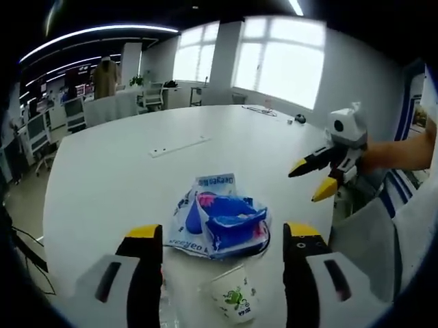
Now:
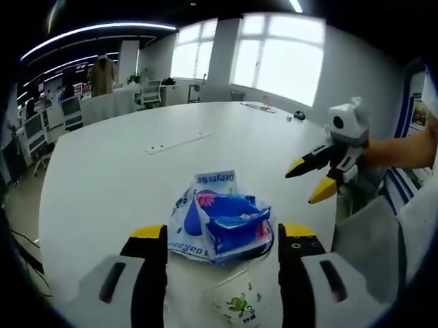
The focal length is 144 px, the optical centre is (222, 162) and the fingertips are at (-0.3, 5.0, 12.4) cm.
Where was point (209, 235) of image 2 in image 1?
[208, 232]
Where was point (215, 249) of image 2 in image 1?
[213, 245]
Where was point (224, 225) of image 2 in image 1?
[223, 223]
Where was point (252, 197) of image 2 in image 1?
[249, 199]
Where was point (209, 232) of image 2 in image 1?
[209, 230]
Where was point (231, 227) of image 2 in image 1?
[229, 226]
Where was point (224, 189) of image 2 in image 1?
[224, 191]
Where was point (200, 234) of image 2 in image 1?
[200, 233]
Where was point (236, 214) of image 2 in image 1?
[234, 214]
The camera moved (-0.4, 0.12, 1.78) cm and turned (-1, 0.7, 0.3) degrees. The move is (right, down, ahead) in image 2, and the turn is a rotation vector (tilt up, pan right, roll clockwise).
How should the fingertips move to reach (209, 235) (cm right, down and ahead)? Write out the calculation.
Match in image 1: (208, 232)
Lens distortion: small
Corrected for the turn = (208, 232) rotated by (1, -0.7, -0.3) degrees = (207, 229)
Disparity in y = 229 - 235 = -6 px, too small to triangulate
Estimated depth: about 17.3 cm
Right of the camera: about -1.8 cm
Down from the camera: about 9.6 cm
From the fingertips = (right, down, depth) - fingertips = (-1.8, 9.6, 17.3) - (-0.3, 5.0, 12.4) = (-1.5, 4.6, 4.9) cm
Would closing now pinch that exact spot? no
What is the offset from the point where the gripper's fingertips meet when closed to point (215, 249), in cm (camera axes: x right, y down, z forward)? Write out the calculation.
Match in image 1: (213, 245)
Lens distortion: too large to triangulate
Estimated depth: about 16.7 cm
Right of the camera: about -1.0 cm
Down from the camera: about 11.5 cm
From the fingertips = (right, down, depth) - fingertips = (-1.0, 11.5, 16.7) - (-0.3, 5.0, 12.4) = (-0.7, 6.5, 4.3) cm
Would closing now pinch that exact spot? no
